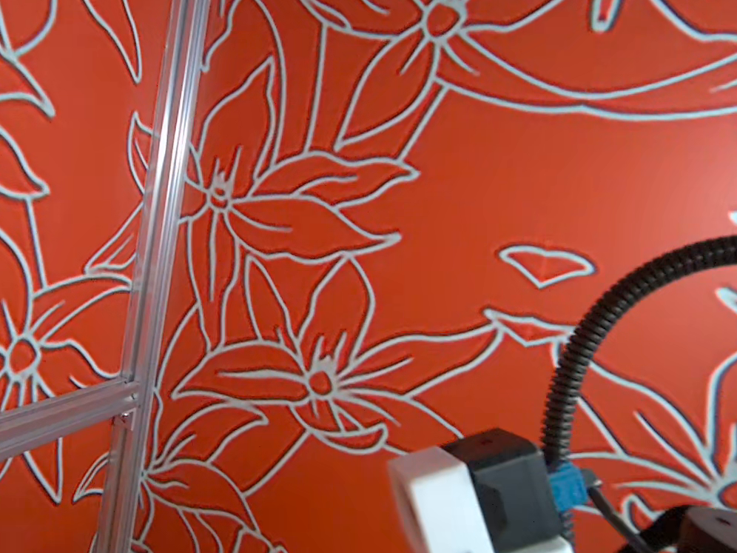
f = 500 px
I want to know how far point column 1, row 457 is from the camera. I need it in centimetres. Just the number. -> 36
What's the distance from my viewpoint to point column 37, row 295 (centimetres)? Just the number. -> 42
Which has the larger depth value, point column 537, row 540 or point column 85, row 417? -> point column 85, row 417
What depth would a depth sensor at the camera report for point column 422, row 220 (centimetres)? Just the number. -> 57
